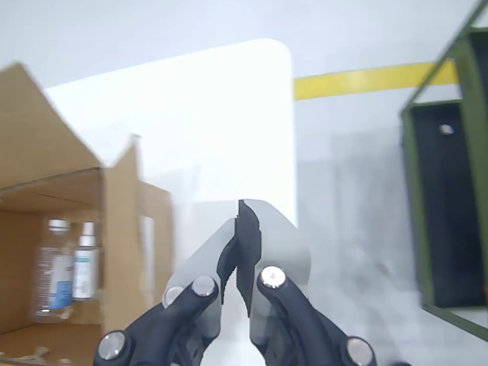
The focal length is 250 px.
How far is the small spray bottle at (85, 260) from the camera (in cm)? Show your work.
True size ≈ 13.7 cm
Endpoints: (84, 299), (87, 221)
Size in the image = √((87 − 84)² + (299 − 221)²) = 78 px
Distance from the camera = focal length × true size ÷ size in the image = 250 × 13.7 ÷ 78 = 43.9 cm
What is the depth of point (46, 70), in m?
1.360
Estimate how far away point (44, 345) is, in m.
0.349
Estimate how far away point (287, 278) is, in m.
0.082
